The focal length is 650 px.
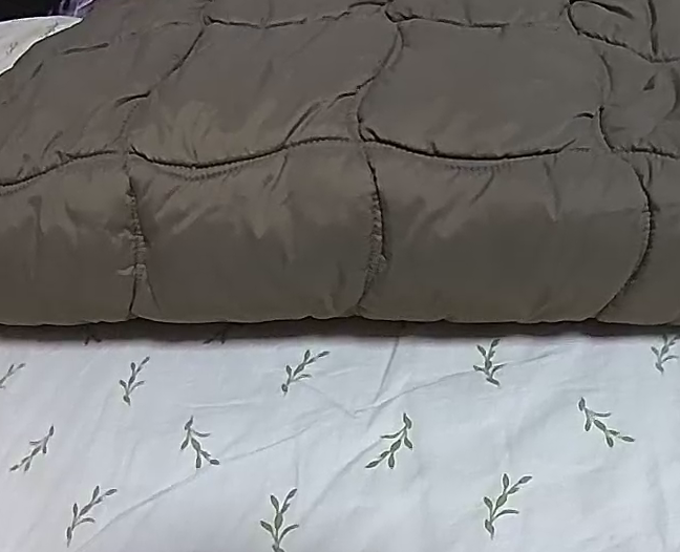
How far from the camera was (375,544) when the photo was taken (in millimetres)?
200

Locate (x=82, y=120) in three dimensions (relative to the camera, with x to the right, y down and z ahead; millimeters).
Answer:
(-117, -73, 268)

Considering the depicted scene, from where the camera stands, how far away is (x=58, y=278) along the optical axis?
0.263 meters

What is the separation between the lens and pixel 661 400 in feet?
0.755

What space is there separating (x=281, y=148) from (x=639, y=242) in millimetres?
138

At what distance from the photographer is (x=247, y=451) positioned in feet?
0.782

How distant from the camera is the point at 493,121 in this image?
0.239 meters

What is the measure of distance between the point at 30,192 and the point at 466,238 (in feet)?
0.603

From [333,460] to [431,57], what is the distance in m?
0.172

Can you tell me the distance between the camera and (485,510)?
0.204 meters

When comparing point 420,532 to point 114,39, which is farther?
point 114,39

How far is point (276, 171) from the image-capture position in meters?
0.242

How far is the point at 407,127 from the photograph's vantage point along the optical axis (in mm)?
241

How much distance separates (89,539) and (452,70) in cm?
23.1

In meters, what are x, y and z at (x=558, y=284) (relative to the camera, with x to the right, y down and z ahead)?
(0.081, 0.002, 0.233)

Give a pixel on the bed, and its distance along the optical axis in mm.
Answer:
(515, 497), 206 mm

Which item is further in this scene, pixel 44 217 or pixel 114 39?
pixel 114 39

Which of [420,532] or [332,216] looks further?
[332,216]
